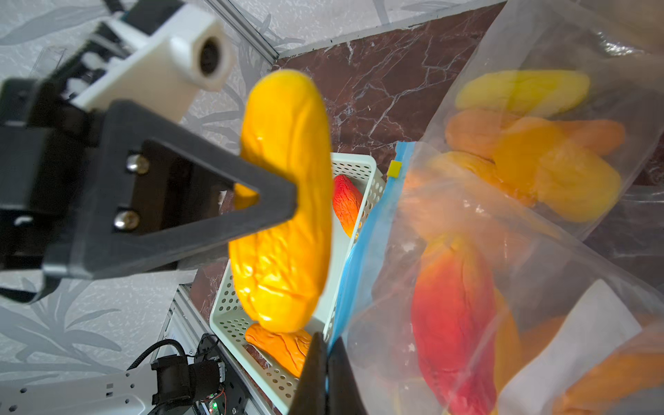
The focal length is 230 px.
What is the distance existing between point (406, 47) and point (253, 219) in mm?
474

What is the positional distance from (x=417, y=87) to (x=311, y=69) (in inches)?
11.95

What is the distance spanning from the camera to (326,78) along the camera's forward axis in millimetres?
544

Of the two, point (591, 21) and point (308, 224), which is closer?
point (308, 224)

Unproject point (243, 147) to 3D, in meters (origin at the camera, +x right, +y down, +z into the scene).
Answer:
(-0.038, -0.027, 0.110)

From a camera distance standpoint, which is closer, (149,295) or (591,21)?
(591,21)

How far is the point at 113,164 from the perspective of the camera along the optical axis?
0.085 meters

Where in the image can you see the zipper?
[350,280]

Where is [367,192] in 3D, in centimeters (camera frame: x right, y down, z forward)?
(5.6, -2.0, 30.7)

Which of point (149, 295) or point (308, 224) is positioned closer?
point (308, 224)

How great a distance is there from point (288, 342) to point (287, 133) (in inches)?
13.50

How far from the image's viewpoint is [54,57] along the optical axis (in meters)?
0.445

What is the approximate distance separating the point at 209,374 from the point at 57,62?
64.1 cm

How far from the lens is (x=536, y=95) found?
10.08 inches

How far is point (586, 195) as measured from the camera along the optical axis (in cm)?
20.8

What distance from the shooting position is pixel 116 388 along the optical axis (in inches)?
14.15

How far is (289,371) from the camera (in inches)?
13.74

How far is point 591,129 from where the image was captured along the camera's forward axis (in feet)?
0.728
